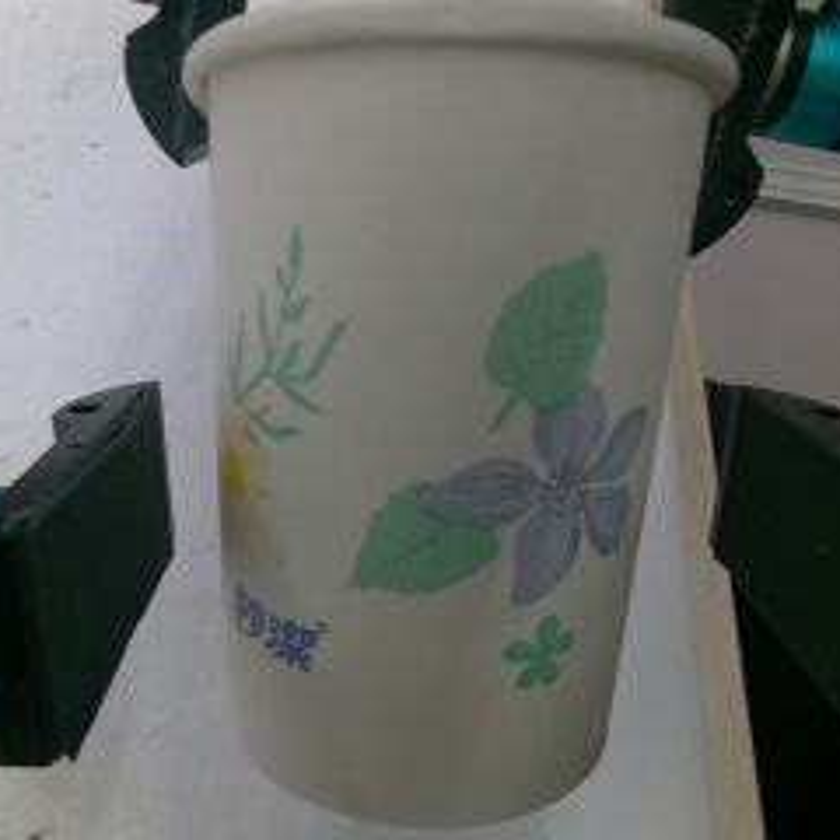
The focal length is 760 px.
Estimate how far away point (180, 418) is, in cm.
21.2
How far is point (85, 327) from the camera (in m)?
0.228
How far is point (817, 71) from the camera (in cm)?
9.6
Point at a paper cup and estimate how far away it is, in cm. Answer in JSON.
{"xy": [460, 138], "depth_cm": 6.7}
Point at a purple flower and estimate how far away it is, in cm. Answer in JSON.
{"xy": [572, 498], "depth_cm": 7.9}
